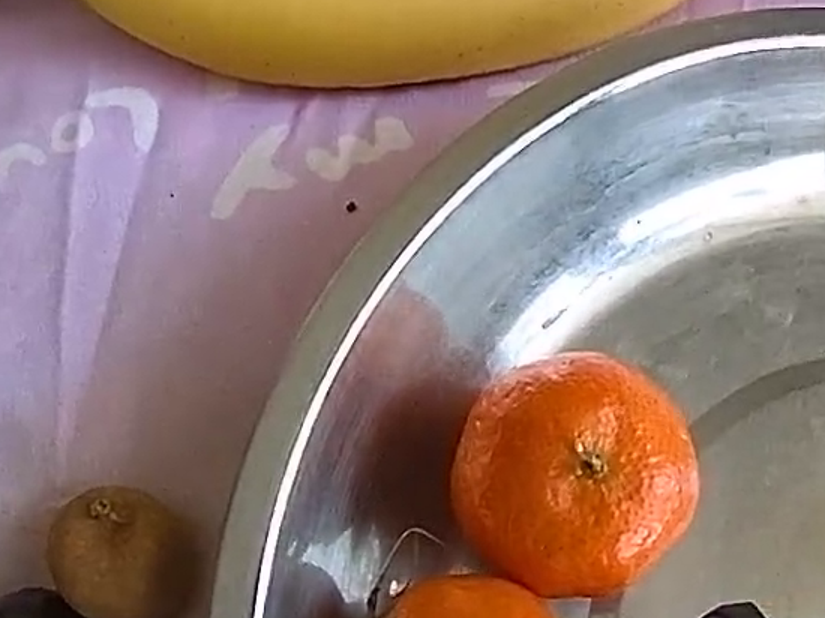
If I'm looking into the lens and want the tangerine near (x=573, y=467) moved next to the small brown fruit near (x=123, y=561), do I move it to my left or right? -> Right
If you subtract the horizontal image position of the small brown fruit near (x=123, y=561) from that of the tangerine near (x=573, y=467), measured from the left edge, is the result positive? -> Yes
